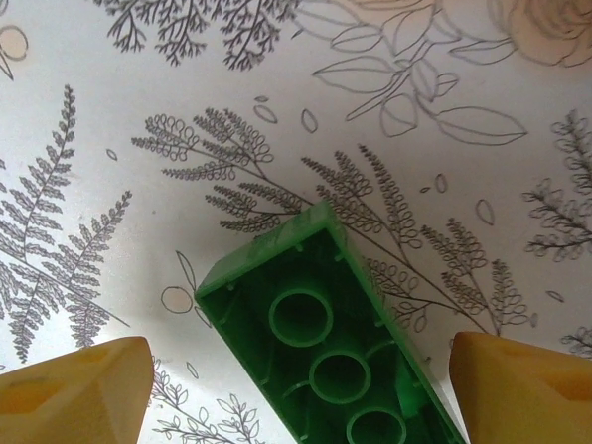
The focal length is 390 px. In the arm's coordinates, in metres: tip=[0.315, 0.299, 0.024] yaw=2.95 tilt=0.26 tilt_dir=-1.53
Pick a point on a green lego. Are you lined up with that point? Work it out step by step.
Green lego: pixel (324, 340)
Going straight down, the gripper lands at: (301, 353)
Offset right in the image ≈ 0.006 m
Offset up in the image ≈ 0.008 m
Image right, in the arm's axes = (cos(yaw), sin(yaw)) = (cos(2.95), sin(2.95)) = (-0.982, 0.190)
Image up, in the arm's axes = (-sin(yaw), cos(yaw)) = (-0.190, -0.982)
Move = offset right × image right + offset up × image up = 0.006 × (-0.982, 0.190) + 0.008 × (-0.190, -0.982) = (-0.007, -0.007) m
Goal = tip + move = (0.315, 0.299) + (-0.007, -0.007) = (0.308, 0.292) m
Distance to move = √((-0.007)² + (-0.007)²) = 0.010 m
Lined up (within 0.02 m)? 0.010 < 0.02, so yes
